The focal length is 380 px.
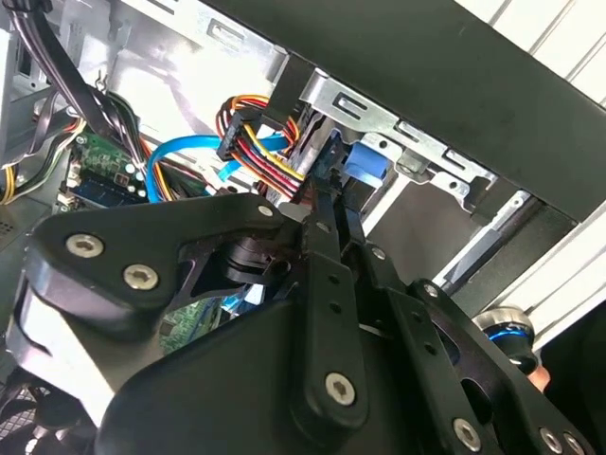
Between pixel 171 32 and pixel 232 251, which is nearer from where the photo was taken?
pixel 232 251

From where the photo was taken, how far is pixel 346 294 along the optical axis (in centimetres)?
8.8

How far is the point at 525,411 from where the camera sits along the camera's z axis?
82 mm

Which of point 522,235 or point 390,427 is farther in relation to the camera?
point 522,235

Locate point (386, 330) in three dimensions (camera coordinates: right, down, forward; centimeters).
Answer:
(2.2, 2.6, 9.5)

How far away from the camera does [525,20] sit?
0.268m

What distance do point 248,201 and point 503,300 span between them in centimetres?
38.9

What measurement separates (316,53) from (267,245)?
0.062 m

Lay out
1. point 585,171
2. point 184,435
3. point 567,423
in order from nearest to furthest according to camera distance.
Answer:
point 184,435 → point 567,423 → point 585,171

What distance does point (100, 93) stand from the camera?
0.210 m

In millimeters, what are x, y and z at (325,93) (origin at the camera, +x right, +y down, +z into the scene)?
(8, -45, 129)

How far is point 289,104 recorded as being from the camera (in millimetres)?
131

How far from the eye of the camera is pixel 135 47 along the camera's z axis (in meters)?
0.277

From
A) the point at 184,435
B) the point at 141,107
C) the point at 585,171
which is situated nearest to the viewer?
the point at 184,435

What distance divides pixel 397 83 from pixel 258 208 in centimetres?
6.1

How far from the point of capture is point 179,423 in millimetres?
54

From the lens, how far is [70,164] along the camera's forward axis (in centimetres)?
31.0

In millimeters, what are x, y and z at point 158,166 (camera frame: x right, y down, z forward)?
(-98, -41, 258)

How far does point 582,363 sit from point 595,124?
463mm

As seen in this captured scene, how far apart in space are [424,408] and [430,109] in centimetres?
9.5

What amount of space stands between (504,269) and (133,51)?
28.6 cm

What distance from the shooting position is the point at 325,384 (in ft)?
0.204

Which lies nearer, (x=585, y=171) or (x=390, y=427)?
(x=390, y=427)
